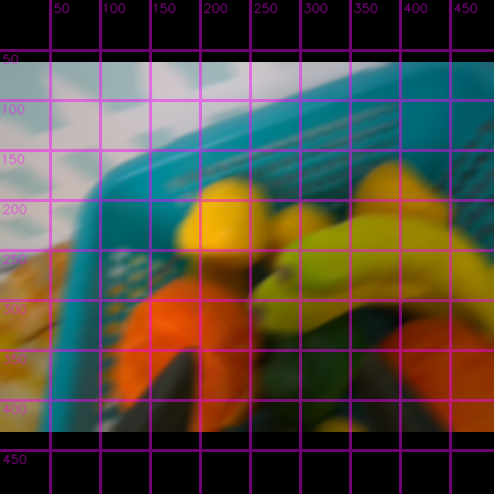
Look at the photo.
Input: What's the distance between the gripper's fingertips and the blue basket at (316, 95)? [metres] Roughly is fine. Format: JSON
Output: {"result_m": 0.15}
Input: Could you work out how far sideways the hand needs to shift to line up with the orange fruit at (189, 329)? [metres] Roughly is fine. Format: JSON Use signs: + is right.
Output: {"right_m": -0.04}
